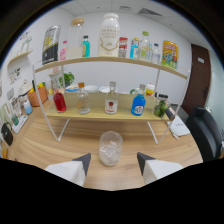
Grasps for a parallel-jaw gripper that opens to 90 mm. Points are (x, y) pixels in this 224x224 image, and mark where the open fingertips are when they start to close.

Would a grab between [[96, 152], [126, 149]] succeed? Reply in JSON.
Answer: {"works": true}

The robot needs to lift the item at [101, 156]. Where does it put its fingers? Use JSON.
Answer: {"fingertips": [[96, 144], [125, 146]]}

